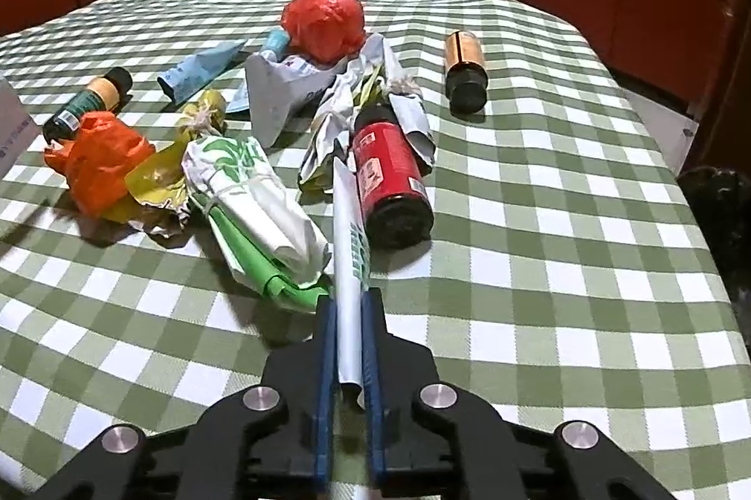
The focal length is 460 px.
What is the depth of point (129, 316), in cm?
14.5
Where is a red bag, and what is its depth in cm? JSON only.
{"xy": [322, 20], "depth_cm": 25.2}
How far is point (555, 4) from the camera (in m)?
1.564
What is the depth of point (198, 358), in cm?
13.4
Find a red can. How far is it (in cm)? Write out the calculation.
Position in the image: (396, 208)
Opposite edges: (358, 183), (418, 171)
Size in the image = √((418 − 358)² + (183 − 171)²) = 61 px
Actual size ≈ 2.2 cm
Depth = focal length × actual size / size in the image = 460 × 2.2 / 61 = 16.6 cm
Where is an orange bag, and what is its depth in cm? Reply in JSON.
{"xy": [94, 161], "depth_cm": 16.6}
